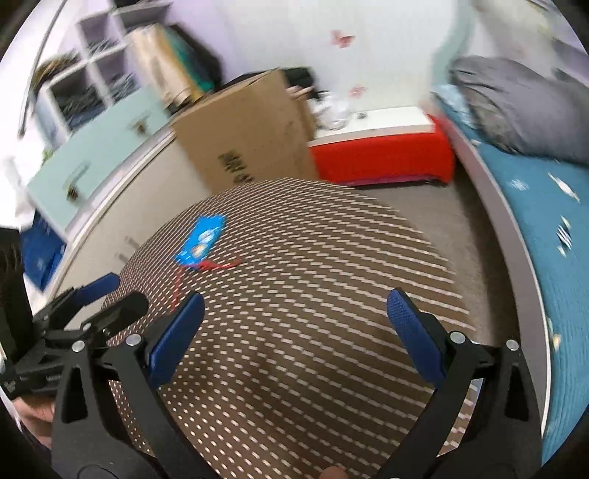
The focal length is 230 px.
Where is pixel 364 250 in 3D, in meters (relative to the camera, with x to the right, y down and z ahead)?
(0.070, 0.023, 0.223)

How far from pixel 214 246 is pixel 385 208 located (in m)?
0.234

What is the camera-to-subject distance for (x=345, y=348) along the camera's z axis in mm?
164

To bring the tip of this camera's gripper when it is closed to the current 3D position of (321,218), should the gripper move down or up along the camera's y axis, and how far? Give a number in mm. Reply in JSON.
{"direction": "up", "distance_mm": 48}

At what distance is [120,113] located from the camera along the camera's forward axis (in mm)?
655

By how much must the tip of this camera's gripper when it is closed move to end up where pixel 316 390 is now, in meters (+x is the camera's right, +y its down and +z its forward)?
(0.015, 0.092, 0.017)

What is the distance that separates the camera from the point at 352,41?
938mm

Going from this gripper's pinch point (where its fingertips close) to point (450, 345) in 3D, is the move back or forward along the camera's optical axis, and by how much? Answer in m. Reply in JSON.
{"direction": "back", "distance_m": 0.068}

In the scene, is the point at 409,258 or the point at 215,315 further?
the point at 215,315

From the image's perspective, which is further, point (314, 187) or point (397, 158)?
point (397, 158)

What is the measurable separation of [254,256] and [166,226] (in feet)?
0.825

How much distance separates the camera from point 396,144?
1027 mm

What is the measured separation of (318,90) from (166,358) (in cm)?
146.2

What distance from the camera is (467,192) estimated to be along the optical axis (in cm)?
103.9

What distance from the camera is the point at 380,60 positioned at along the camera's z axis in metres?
0.985

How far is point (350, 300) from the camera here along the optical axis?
0.193 m

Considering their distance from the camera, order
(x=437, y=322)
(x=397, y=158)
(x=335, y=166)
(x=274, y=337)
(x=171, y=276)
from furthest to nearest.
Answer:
(x=335, y=166)
(x=397, y=158)
(x=171, y=276)
(x=274, y=337)
(x=437, y=322)

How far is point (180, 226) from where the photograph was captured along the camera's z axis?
1.261ft

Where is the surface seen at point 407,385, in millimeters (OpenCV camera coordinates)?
(83, 118, 124)

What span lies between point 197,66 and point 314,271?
1173mm

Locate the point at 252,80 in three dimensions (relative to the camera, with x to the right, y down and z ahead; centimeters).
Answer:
(-16.0, -54.3, 70.0)

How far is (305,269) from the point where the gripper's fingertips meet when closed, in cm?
10.5

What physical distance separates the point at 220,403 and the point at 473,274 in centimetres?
103.2

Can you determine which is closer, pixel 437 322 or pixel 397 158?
pixel 437 322

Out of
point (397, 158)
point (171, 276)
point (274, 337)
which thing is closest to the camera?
point (274, 337)

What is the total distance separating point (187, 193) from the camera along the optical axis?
37.39 inches

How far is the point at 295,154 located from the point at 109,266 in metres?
0.862
